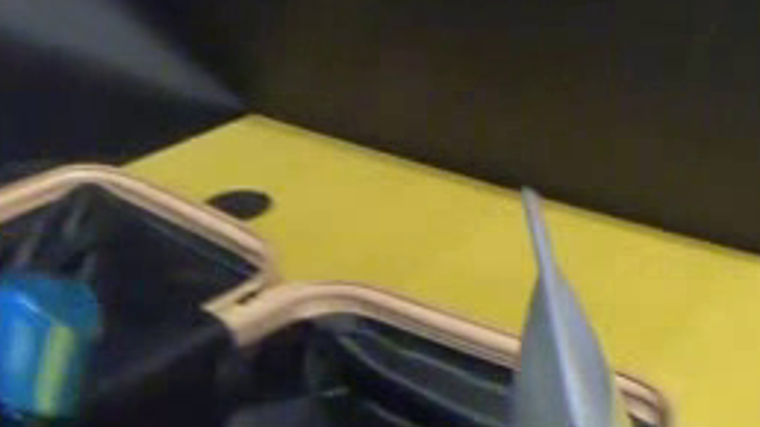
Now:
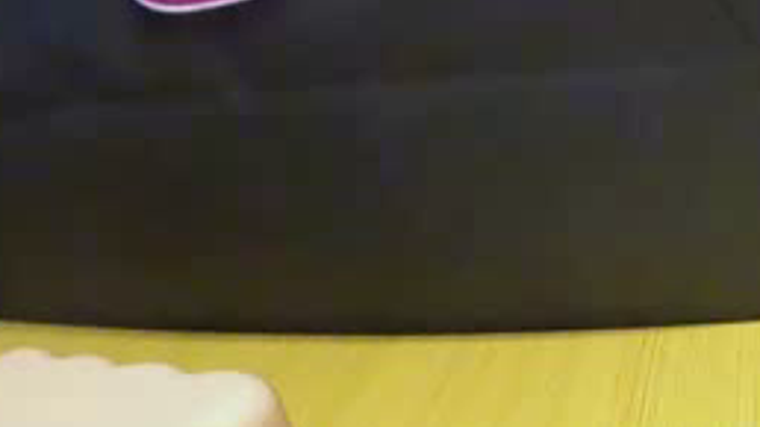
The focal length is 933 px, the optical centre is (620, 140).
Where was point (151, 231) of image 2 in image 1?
[513, 58]
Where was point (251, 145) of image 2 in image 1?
out of view
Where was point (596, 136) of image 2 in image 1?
out of view
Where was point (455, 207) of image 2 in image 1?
out of view
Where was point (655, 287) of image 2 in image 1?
out of view
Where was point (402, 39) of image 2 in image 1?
out of view
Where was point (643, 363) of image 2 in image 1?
out of view
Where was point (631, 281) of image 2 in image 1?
out of view
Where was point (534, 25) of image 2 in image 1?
out of view
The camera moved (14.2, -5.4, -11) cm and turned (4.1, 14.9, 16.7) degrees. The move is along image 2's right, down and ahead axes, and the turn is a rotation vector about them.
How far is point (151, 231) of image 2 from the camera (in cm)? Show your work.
In image 1: (513, 58)
Lens distortion: too large to triangulate
Depth by eye ≈ 65.1 cm
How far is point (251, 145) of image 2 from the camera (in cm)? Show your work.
In image 1: out of view, so can't triangulate
Depth by eye ≈ 59.2 cm
